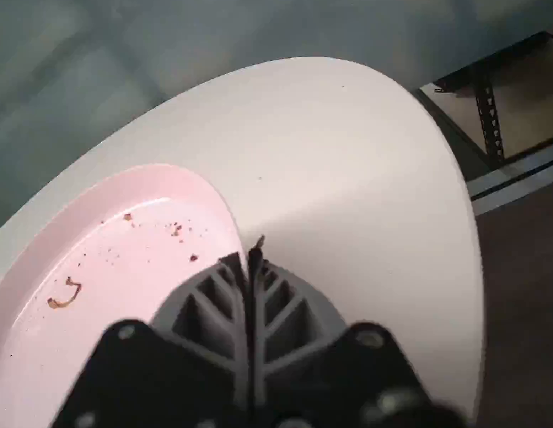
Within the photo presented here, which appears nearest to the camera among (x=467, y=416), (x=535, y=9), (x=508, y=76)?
(x=467, y=416)

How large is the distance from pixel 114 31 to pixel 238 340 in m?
0.833

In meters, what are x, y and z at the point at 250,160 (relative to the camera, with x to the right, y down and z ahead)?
(-0.026, -0.054, 0.346)

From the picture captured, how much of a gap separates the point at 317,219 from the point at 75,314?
6.70 inches

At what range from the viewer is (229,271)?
112 millimetres

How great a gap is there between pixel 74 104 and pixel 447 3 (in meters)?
0.930

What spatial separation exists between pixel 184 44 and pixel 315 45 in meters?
0.299

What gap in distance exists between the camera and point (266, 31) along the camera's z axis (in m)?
0.714

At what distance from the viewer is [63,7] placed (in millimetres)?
649

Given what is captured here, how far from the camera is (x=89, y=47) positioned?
0.714 m

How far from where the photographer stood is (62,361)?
0.190m

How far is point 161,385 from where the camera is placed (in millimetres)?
63

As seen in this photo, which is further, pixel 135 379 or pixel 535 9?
pixel 535 9

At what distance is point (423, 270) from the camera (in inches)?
6.95

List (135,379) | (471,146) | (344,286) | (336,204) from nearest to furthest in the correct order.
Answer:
(135,379) < (344,286) < (336,204) < (471,146)

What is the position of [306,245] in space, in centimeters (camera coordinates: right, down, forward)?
(2.0, 2.1, 22.9)

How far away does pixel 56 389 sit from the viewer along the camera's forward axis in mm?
179

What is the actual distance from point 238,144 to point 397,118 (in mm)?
179

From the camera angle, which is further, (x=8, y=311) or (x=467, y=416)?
(x=8, y=311)

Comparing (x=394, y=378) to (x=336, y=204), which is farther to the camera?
(x=336, y=204)

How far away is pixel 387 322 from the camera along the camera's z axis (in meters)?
0.169

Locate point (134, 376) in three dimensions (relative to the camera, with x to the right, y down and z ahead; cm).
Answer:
(-2.7, 3.2, 6.5)

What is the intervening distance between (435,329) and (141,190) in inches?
7.73
